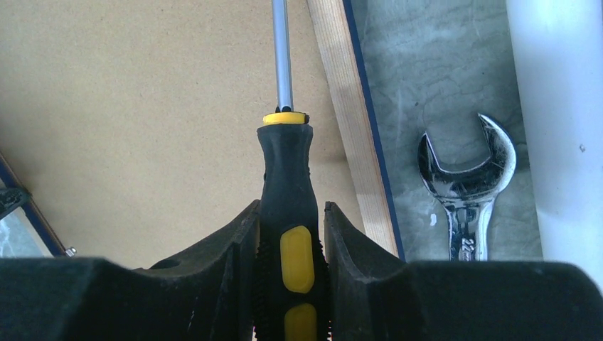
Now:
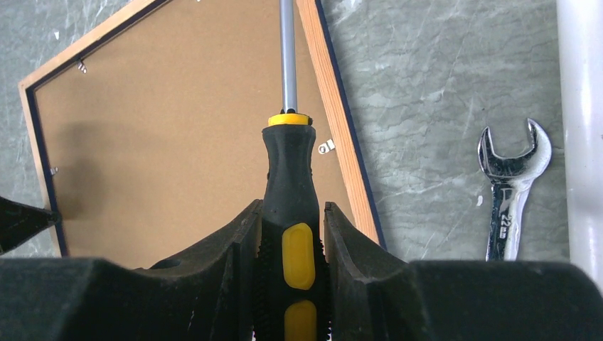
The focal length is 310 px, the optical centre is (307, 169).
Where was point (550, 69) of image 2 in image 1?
[504, 30]
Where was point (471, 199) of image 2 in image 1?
[423, 219]
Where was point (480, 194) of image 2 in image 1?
[432, 212]
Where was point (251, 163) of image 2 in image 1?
[158, 210]
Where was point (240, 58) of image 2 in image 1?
[87, 85]
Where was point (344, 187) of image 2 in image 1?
hidden
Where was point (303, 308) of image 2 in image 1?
moved
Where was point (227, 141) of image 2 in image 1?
[122, 189]
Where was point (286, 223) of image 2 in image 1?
moved
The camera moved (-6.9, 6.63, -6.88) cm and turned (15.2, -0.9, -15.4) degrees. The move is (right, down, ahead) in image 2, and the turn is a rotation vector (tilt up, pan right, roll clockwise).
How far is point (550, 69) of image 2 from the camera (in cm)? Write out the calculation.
Match in image 1: (504, 30)
Lens distortion: small
With the camera's turn undone = (504, 30) rotated by (-15.2, 0.9, 15.4) degrees = (517, 172)
Shift in y = 172 - 69 = 103 px
Pixels from centre = 172 - 169 = 3 px
Depth = (focal length * move down - pixels from centre * move ahead) / shift = (310 * 6.63 - 3 * (-6.88)) / 103 = (2055.3 - (-20.64)) / 103 = 2075.94 / 103 = 20.2 cm
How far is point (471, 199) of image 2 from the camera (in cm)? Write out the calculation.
Match in image 1: (423, 219)
Lens distortion: small
With the camera's turn undone = (423, 219) rotated by (-15.2, 0.9, 15.4) degrees = (409, 343)
Shift in y = 343 - 199 = 144 px
Pixels from centre = 343 - 169 = 174 px
Depth = (focal length * move down - pixels from centre * move ahead) / shift = (310 * 6.63 - 174 * (-6.88)) / 144 = (2055.3 - (-1197.12)) / 144 = 3252.42 / 144 = 22.6 cm
